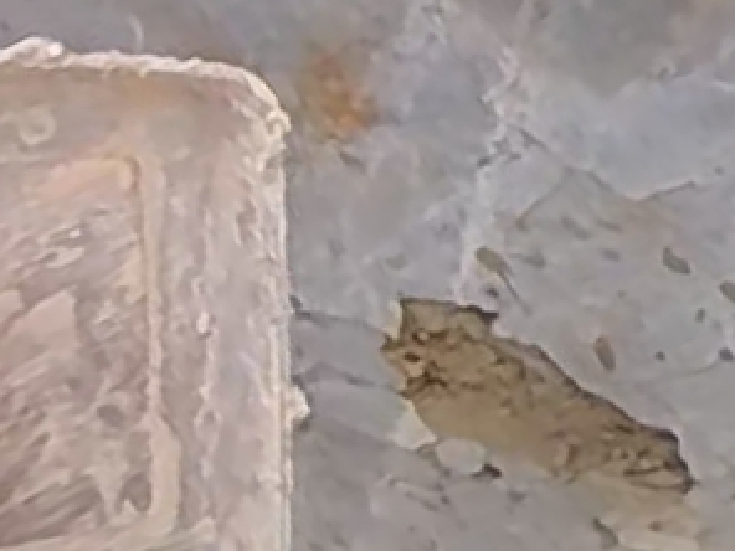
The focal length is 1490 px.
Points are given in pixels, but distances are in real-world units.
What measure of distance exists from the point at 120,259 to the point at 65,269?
1.6cm

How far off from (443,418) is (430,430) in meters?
0.01

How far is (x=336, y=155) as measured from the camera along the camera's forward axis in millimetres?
555

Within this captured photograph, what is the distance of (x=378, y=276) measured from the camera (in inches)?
23.95

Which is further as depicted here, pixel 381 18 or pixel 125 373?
pixel 381 18

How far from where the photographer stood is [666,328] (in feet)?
1.84

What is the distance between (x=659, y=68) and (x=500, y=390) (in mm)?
234

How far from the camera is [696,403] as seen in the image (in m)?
0.59

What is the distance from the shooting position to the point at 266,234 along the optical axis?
40.9cm

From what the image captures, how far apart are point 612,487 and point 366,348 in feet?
0.41

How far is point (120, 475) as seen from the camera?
44.1 centimetres

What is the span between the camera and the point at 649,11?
43.4cm

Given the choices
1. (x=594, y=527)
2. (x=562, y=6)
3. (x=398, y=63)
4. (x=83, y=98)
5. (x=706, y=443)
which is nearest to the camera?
(x=83, y=98)

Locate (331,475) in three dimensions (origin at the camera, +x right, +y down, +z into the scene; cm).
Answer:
(-1.9, 10.5, 78.3)

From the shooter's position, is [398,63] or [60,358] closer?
[60,358]

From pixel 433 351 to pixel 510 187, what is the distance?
5.43 inches

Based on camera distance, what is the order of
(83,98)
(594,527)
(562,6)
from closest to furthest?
(83,98)
(562,6)
(594,527)

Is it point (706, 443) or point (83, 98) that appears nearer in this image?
point (83, 98)

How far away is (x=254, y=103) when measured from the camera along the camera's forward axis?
0.39m

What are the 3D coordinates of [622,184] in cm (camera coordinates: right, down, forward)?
(8.5, -3.0, 50.0)

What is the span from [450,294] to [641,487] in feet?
0.44

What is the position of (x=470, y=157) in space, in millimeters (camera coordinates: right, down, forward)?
(36, -41, 524)

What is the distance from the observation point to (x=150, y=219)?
424 millimetres
